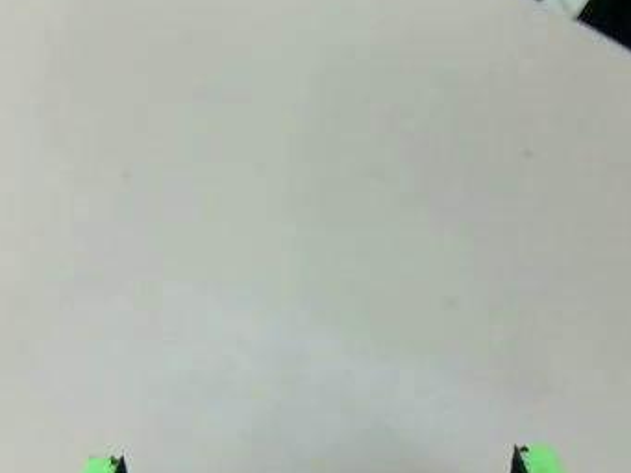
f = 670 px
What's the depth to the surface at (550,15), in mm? 352mm
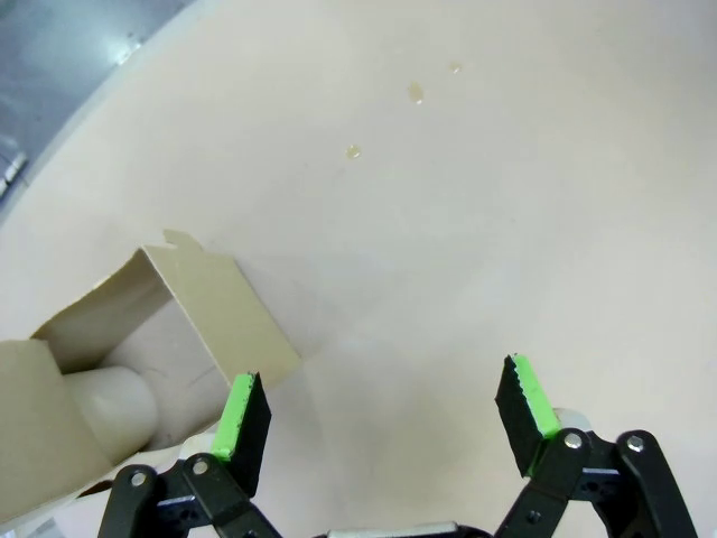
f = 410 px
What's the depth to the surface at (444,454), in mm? 231mm
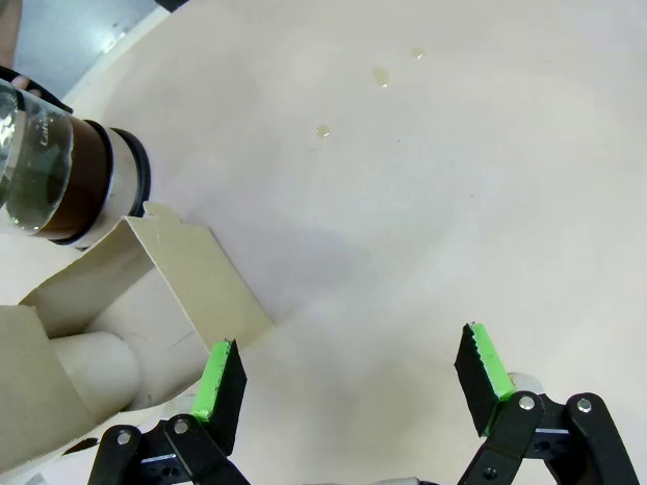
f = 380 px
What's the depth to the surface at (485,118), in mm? 231mm
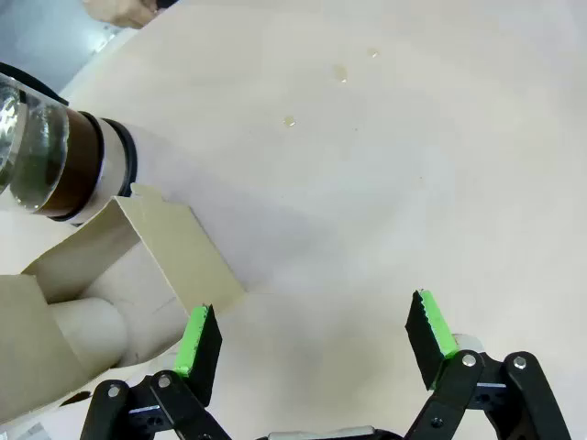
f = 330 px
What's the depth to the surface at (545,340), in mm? 207mm
